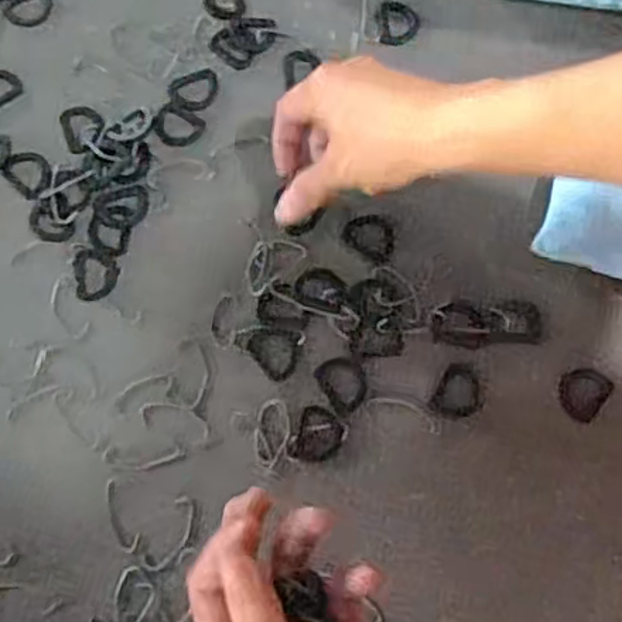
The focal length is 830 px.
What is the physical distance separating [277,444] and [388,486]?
0.203 ft

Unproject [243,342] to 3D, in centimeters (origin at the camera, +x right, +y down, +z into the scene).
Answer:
(-3.7, 1.7, 45.1)

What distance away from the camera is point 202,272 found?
1.508 feet

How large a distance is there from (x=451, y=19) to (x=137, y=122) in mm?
204

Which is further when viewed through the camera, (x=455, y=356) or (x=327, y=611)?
(x=455, y=356)

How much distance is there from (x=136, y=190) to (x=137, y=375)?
0.353 feet

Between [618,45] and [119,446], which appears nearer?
[119,446]

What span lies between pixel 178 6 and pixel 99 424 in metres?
0.259

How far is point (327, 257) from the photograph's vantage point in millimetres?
462

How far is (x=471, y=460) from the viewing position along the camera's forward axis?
0.446m

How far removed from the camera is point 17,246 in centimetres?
45.9

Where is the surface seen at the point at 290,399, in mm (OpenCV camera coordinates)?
(-11, 47, 443)

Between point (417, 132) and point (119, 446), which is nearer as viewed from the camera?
point (417, 132)

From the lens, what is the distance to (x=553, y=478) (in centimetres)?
44.4

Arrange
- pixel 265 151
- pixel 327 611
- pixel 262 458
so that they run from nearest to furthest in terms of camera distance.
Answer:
pixel 327 611
pixel 262 458
pixel 265 151

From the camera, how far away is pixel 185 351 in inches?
17.66

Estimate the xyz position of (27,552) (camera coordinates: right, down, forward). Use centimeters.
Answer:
(-14.4, 12.2, 42.0)

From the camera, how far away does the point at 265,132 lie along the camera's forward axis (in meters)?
0.482

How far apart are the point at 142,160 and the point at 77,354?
11.8 cm

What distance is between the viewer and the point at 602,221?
44.4 centimetres

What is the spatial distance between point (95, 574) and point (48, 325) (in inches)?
5.25

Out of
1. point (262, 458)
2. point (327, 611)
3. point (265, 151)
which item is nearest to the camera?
point (327, 611)

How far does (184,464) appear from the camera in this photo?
17.01 inches
